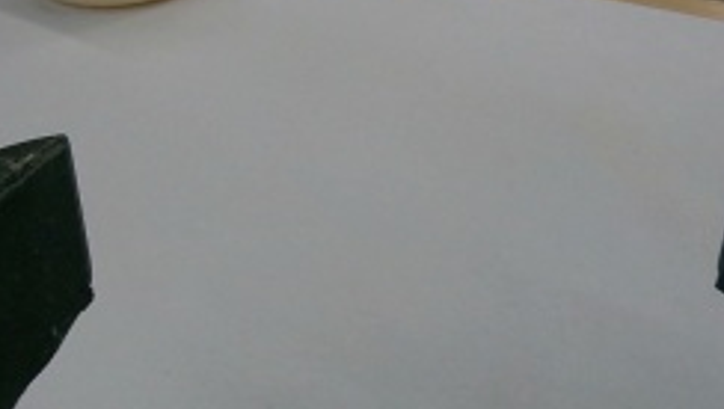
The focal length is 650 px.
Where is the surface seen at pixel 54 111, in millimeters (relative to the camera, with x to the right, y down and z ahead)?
(-130, -40, 270)

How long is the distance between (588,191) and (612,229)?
0.84 inches

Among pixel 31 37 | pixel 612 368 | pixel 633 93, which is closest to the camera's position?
pixel 612 368

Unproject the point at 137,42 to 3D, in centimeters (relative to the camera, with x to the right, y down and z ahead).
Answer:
(-11.5, -8.3, 32.5)

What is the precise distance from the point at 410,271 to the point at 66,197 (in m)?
0.130

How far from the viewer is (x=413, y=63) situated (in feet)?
1.026

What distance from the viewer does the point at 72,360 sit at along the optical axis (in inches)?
6.72

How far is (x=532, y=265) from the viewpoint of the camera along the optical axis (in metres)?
0.202

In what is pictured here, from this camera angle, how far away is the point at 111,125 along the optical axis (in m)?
0.261

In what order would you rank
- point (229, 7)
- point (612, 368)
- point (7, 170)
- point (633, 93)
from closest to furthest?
point (7, 170), point (612, 368), point (633, 93), point (229, 7)

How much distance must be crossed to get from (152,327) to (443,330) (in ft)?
0.264

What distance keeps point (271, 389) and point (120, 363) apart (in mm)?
41

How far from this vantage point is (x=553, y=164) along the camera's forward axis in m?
0.246

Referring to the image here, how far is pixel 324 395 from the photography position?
0.537 feet

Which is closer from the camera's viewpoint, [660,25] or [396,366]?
[396,366]

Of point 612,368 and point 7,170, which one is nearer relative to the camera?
point 7,170

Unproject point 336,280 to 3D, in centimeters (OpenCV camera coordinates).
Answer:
(-0.8, 2.3, 19.6)

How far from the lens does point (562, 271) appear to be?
20.0 cm

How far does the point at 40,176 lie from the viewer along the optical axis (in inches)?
3.01

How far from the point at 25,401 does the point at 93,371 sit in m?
0.017

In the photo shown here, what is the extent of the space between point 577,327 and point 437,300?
0.129 ft

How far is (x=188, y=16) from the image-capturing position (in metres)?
0.354

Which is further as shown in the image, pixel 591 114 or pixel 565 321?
pixel 591 114
